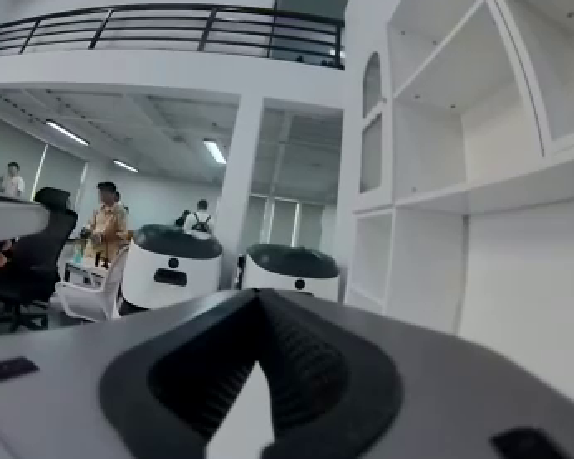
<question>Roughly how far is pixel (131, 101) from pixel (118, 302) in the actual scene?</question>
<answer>2.57 m</answer>
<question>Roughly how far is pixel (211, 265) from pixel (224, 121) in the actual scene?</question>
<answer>2.59 m</answer>
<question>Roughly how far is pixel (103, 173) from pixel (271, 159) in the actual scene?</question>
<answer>4.05 m</answer>
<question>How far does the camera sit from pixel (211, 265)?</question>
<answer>1.34 m</answer>
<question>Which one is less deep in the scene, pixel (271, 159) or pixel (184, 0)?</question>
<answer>pixel (184, 0)</answer>
